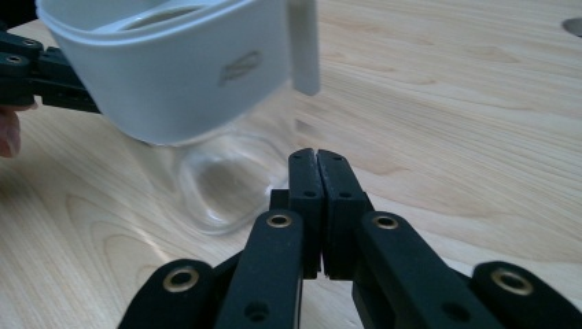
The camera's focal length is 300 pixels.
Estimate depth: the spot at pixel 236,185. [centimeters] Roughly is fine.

I'd estimate 18 cm.

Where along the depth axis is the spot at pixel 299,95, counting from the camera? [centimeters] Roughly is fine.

The spot at pixel 299,95 sits about 23 cm away.

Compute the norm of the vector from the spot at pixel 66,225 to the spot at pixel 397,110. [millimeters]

Somewhere around 221 mm.

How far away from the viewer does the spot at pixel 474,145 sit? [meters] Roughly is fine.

That's 0.19 m.

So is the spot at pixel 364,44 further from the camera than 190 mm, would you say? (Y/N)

Y.

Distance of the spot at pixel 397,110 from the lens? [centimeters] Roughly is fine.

Its depth is about 21 cm.

